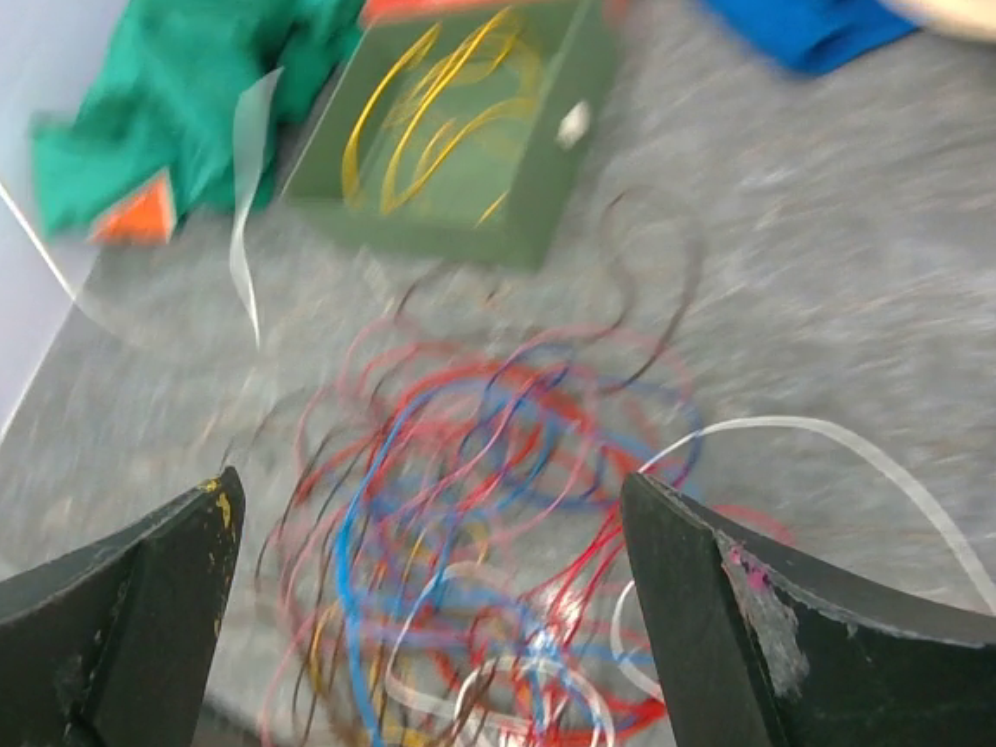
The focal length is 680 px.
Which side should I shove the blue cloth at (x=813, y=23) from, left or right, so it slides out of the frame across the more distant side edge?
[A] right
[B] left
[A]
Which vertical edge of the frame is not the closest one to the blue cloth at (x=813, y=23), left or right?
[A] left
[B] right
[A]
